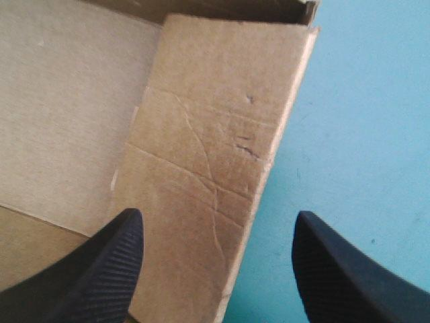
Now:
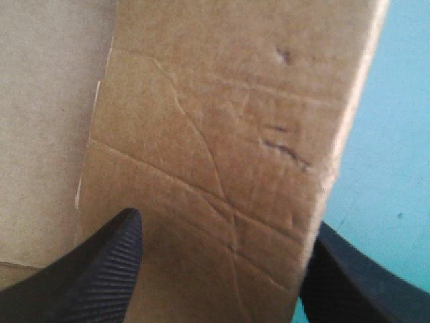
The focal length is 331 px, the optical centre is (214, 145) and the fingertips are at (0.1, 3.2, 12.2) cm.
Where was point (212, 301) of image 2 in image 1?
[199, 241]
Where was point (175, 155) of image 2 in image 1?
[183, 154]
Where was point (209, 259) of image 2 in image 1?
[200, 216]
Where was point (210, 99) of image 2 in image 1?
[208, 120]
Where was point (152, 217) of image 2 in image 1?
[164, 193]
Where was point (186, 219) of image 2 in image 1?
[187, 193]
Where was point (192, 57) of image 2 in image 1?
[199, 96]
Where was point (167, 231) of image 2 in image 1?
[174, 201]
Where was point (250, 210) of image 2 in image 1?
[225, 185]
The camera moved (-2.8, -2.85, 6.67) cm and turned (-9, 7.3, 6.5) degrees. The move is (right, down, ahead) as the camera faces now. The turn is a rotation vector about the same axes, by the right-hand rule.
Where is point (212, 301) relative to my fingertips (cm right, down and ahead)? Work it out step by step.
In image 1: (199, 241)
Lens distortion: small
Corrected for the turn = (199, 241) rotated by (9, -7.3, -6.5) degrees = (165, 191)
Parallax in y = 191 − 301 = -110 px
Pixels from centre = 191 − 145 = 46 px
Depth = (focal length × move down − pixels from centre × move ahead) / parallax = (331 × (-2.85) − 46 × 6.67) / (-110) = (-943.35 − 306.82) / (-110) = -1250.17 / (-110) = 11.4 cm
Right of the camera = (x − centre x) × depth / focal length = (212 − 214) × 11.4 / 331 = -0.1 cm
Down from the camera = (y − centre y) × depth / focal length = (301 − 145) × 11.4 / 331 = 5.4 cm
From the fingertips = (right, down, depth) − fingertips = (-0.1, 5.4, 11.4) − (0.1, 3.2, 12.2) = (-0.2, 2.2, -0.8) cm
Is that point where the fingertips would close? maybe
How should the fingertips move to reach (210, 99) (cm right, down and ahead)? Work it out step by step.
In image 1: (208, 120)
Lens distortion: small
Corrected for the turn = (208, 120) rotated by (9, -7.3, -6.5) degrees = (159, 69)
Parallax in x = 159 − 210 = -51 px
Pixels from centre = 159 − 214 = -55 px
Depth = (focal length × move right − pixels from centre × move ahead) / parallax = (331 × (-2.8) − (-55) × 6.67) / (-51) = (-926.8 − (-366.85)) / (-51) = -559.95 / (-51) = 11.0 cm
Right of the camera = (x − centre x) × depth / focal length = (210 − 214) × 11.0 / 331 = -0.1 cm
Down from the camera = (y − centre y) × depth / focal length = (99 − 145) × 11.0 / 331 = -1.5 cm
From the fingertips = (right, down, depth) − fingertips = (-0.1, -1.5, 11.0) − (0.1, 3.2, 12.2) = (-0.2, -4.7, -1.2) cm
Is that point where the fingertips would close? no
